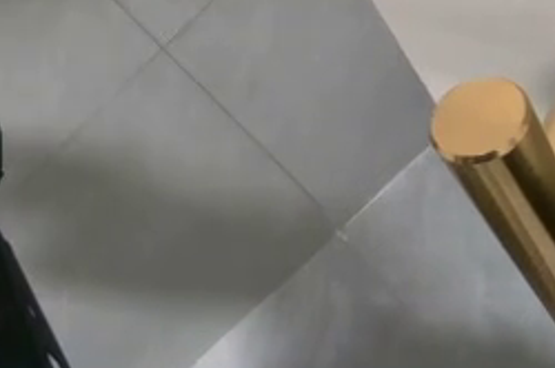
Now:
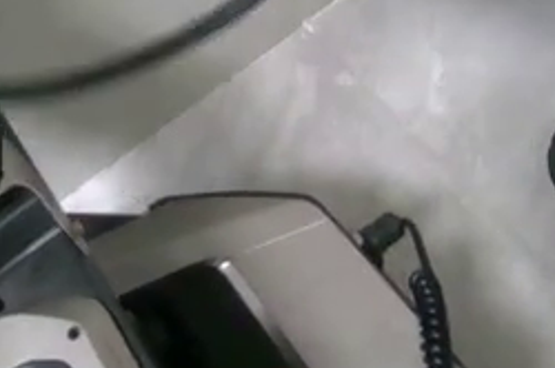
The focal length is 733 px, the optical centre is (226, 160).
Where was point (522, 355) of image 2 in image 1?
out of view
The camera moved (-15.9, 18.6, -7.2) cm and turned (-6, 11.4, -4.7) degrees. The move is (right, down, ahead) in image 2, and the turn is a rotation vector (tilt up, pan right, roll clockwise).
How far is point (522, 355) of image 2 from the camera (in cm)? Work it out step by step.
In image 1: out of view, so can't triangulate
Depth ~ 74.4 cm
